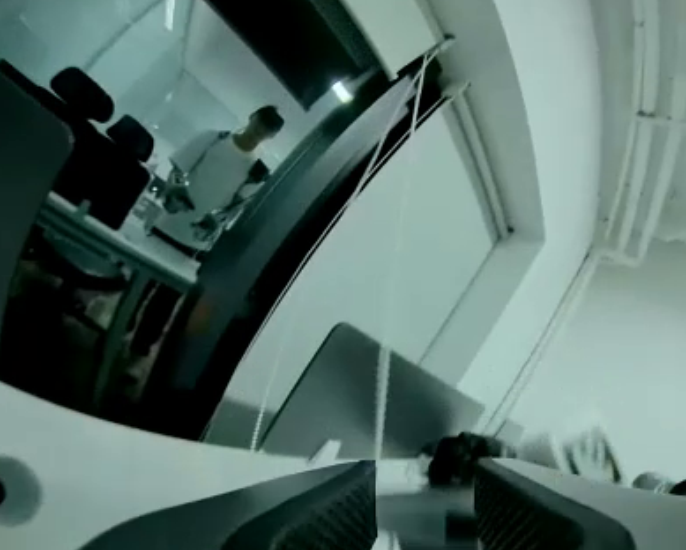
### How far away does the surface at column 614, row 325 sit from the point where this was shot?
Estimated at 135.2 centimeters.

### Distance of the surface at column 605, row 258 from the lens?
It's 162.1 centimeters away.

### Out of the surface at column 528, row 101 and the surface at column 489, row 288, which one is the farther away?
I'd go with the surface at column 489, row 288.

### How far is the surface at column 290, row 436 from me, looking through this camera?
That's 37.7 centimeters.

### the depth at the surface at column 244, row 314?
Its depth is about 67.6 centimeters.

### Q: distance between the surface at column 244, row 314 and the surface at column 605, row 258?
Around 266.0 centimeters.

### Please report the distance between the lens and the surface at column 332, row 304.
Approximately 74.6 centimeters.

